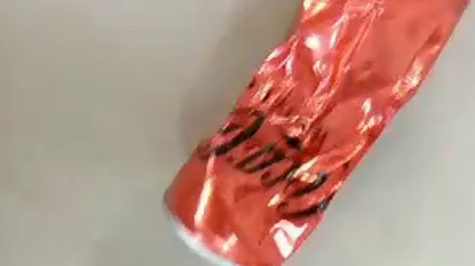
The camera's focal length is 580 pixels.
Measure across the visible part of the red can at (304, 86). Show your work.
Real size: about 4.5 cm
Edge pixels: (264, 60), (377, 134)
Apparent size = sqrt((377 - 264)^2 + (134 - 60)^2) = 135 px
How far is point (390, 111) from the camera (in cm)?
18.9
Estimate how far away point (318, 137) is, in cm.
18.7
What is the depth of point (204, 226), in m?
0.19
